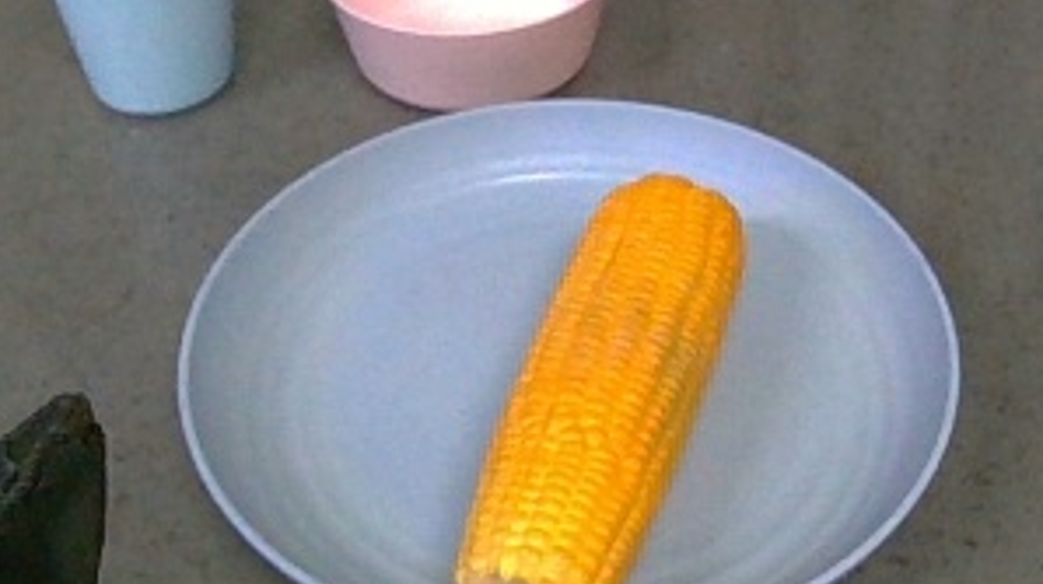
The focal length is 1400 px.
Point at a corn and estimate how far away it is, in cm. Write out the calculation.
Position in the image: (603, 396)
Endpoints: (516, 377), (685, 446)
Span in the image = √((685 − 516)² + (446 − 377)²) = 183 px
Physical span ≈ 4.7 cm
Distance from the camera = focal length × physical span ÷ span in the image = 1400 × 4.7 ÷ 183 = 36.0 cm
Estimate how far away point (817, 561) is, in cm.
34.8
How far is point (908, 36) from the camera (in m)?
0.59
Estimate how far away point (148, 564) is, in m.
0.37
